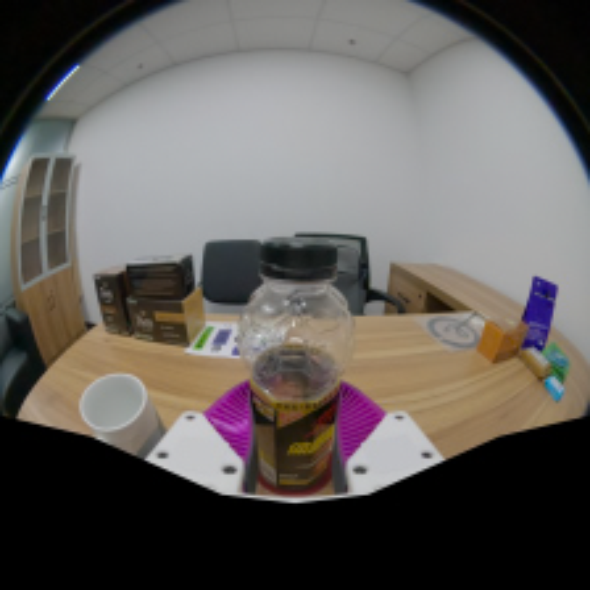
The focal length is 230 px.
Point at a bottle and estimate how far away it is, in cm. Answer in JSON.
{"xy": [296, 333], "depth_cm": 10.7}
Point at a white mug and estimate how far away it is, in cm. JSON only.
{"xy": [119, 409], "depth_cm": 18.0}
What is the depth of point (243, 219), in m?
1.55
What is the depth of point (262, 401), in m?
0.13
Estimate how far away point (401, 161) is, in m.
1.46
